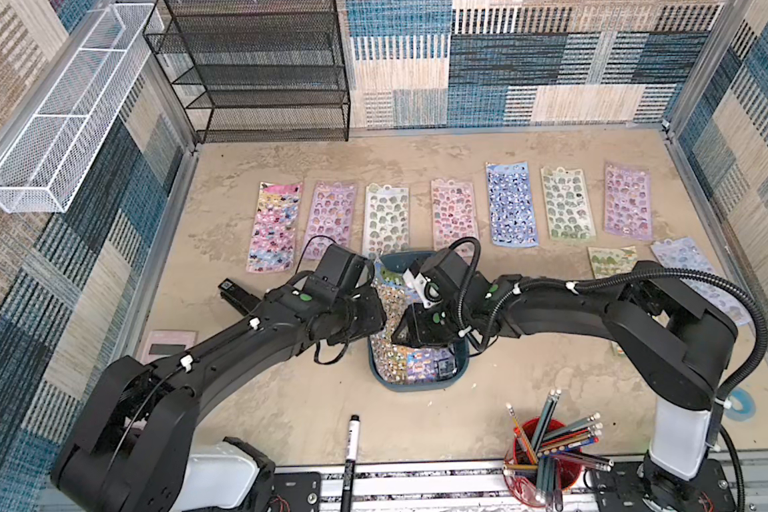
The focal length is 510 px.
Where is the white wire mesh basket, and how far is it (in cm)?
(51, 158), 72.8 cm
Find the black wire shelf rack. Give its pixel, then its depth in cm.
(239, 65), 112.1 cm
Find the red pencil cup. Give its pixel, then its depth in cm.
(544, 460), 72.4 cm
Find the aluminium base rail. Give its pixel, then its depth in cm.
(472, 503), 75.1 cm
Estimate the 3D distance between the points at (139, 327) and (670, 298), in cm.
90.3
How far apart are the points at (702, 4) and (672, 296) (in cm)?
76.0
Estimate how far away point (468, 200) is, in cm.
109.8
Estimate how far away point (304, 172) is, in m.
1.158
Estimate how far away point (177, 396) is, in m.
0.442
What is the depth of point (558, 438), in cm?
71.3
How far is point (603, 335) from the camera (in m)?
0.509
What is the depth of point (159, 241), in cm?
110.0
